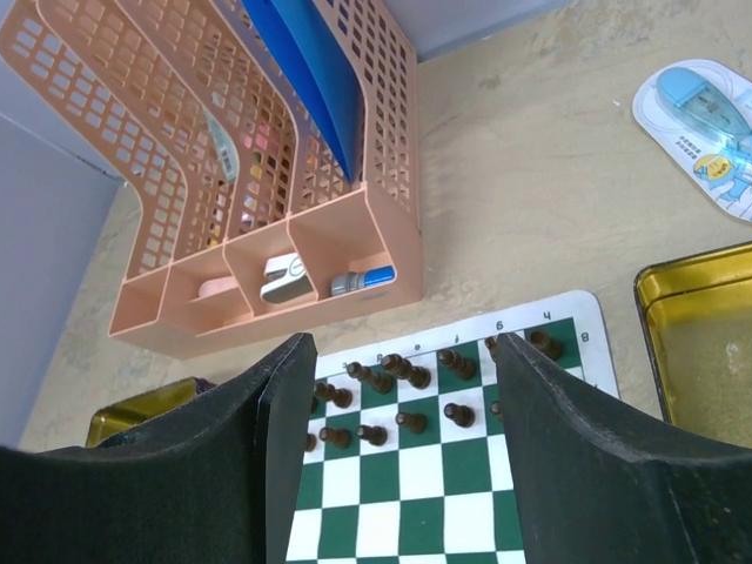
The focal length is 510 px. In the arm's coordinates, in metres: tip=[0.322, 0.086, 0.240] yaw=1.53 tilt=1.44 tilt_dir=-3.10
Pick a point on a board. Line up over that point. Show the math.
Board: pixel (405, 499)
Going straight down, the gripper lands at: (600, 466)
Offset right in the image ≈ -0.143 m
Offset up in the image ≈ -0.010 m
Image right, in the arm's axes = (cos(yaw), sin(yaw)) = (cos(1.53), sin(1.53)) = (0.041, 0.999)
Image up, in the arm's axes = (-sin(yaw), cos(yaw)) = (-0.999, 0.041)
Move = offset right * image right + offset up * image up = -0.143 * (0.041, 0.999) + (-0.010) * (-0.999, 0.041) = (0.004, -0.143) m
Target = tip + move = (0.322, 0.086) + (0.004, -0.143) = (0.326, -0.057) m
Distance to move = sqrt(0.004^2 + (-0.143)^2) = 0.143 m
Lined up to begin with (within 0.02 m)? 0.143 >= 0.02, so no
